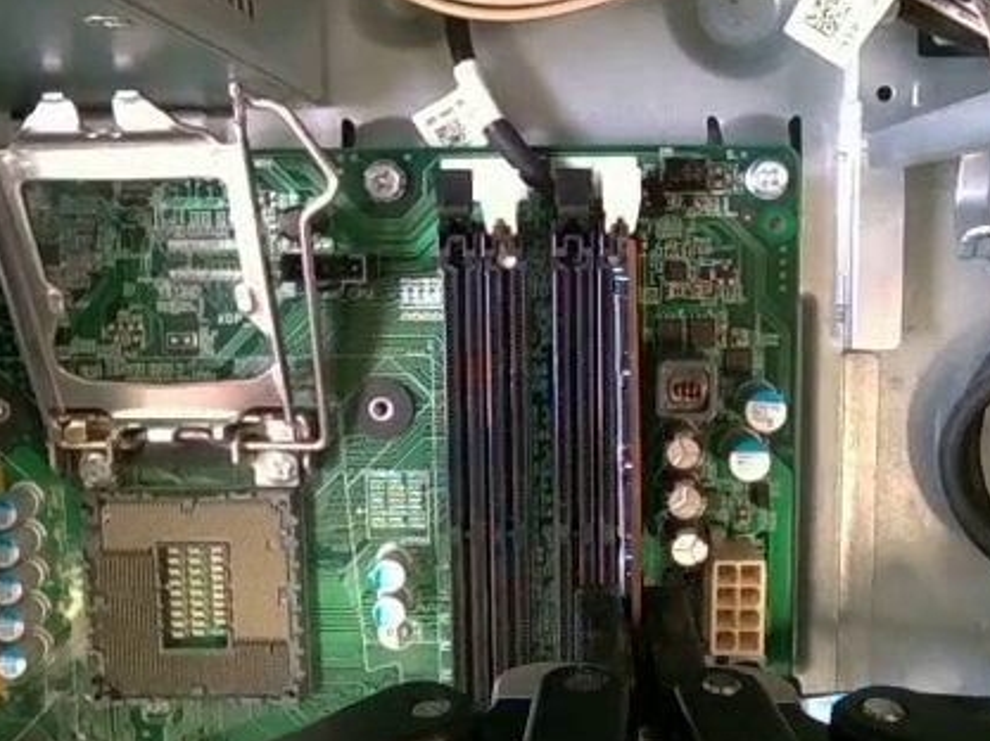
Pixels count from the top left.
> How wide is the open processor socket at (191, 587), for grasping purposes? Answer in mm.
39 mm
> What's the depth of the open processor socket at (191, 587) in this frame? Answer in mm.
183 mm
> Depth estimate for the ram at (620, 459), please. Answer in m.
0.168 m
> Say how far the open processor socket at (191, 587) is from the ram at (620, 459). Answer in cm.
8.9 cm
